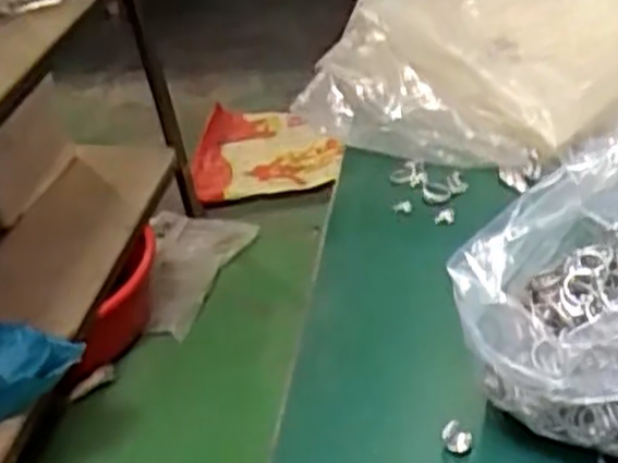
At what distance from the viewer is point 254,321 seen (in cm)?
163.2

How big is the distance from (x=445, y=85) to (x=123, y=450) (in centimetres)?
101.8

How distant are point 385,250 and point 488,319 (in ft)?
0.724

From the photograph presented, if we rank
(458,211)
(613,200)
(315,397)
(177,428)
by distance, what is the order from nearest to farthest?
(613,200) → (315,397) → (458,211) → (177,428)

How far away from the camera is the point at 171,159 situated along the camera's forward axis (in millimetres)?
1822

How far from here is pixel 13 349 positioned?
48.45 inches

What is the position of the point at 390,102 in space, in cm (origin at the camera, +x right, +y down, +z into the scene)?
(6.5, -9.9, 68.2)

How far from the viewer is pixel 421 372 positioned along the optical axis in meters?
0.508

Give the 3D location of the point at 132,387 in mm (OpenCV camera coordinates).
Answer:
(-319, 284, 1560)

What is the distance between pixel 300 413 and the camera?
0.498 m

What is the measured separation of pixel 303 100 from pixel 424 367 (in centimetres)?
28.6

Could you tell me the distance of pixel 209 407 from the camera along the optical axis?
1535 mm

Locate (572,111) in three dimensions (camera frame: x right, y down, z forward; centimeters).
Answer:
(20.7, -9.3, 67.2)

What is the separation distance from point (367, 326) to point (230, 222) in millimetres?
1331

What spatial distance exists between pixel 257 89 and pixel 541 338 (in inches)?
68.29

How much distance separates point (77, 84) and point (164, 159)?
79.4 centimetres

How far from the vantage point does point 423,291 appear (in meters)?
0.575

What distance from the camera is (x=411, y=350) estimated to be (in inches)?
20.79

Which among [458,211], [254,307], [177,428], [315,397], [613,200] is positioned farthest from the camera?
[254,307]

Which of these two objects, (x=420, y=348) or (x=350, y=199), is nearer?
(x=420, y=348)

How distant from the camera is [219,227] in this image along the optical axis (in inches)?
73.98

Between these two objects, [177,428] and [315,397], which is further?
[177,428]

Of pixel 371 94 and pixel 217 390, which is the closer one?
pixel 371 94
